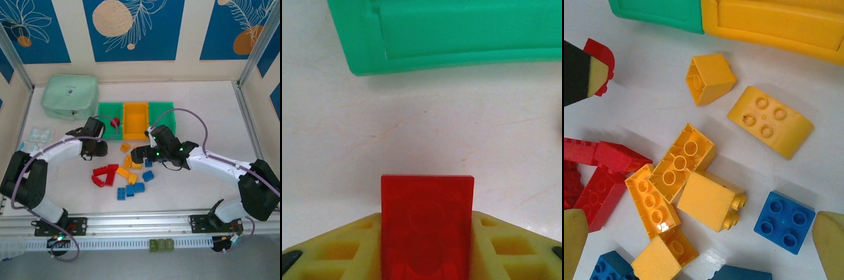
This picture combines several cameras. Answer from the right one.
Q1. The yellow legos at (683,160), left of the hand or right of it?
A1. left

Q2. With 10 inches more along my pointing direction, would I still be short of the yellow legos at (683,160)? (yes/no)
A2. no

